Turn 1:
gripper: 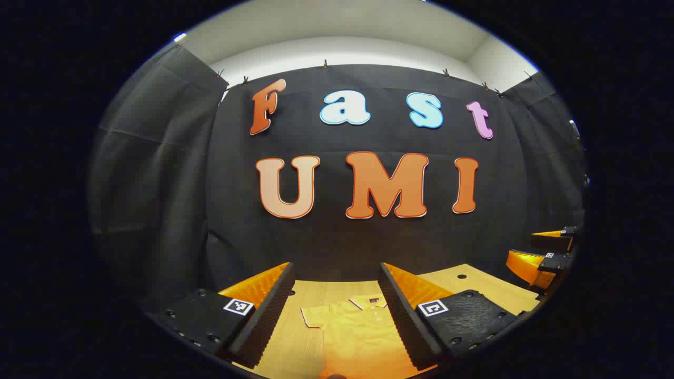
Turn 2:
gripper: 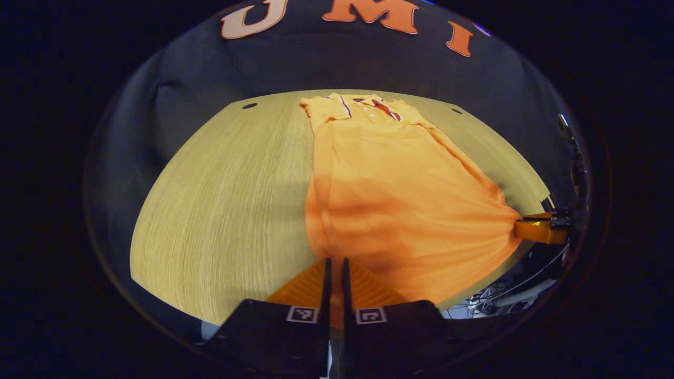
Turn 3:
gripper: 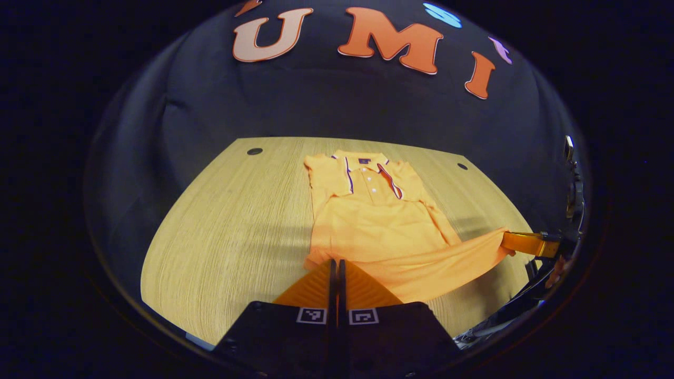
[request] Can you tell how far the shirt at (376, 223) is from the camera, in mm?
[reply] ~307 millimeters
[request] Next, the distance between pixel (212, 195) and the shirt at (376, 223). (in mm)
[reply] ~385 millimeters
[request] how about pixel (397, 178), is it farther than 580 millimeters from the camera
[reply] no
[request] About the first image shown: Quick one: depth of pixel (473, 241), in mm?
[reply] ~703 millimeters
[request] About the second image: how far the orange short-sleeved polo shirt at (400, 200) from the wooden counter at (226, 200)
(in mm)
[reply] ~225 millimeters
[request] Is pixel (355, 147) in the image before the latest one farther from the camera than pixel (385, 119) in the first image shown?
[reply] no
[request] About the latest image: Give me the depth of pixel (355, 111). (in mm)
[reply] ~562 millimeters
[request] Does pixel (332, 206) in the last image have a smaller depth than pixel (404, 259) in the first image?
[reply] yes
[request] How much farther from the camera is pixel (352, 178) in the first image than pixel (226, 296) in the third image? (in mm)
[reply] 592 millimeters
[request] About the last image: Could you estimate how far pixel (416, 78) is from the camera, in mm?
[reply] ~424 millimeters
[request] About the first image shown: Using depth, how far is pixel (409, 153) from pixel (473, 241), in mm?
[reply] ~691 millimeters
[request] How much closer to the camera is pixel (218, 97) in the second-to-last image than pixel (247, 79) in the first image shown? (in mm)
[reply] 295 millimeters
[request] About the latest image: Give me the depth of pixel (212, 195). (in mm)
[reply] ~331 millimeters
